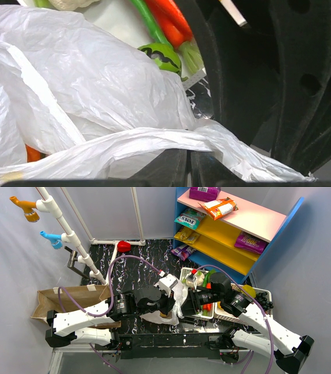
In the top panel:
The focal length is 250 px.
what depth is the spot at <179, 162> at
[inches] 3.8 inches
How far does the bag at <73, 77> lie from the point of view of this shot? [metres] 0.188 metres
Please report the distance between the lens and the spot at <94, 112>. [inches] 6.8 inches
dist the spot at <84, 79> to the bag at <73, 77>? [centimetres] 0.8 centimetres
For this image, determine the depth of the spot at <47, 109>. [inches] 6.8 inches
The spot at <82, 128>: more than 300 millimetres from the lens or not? nope
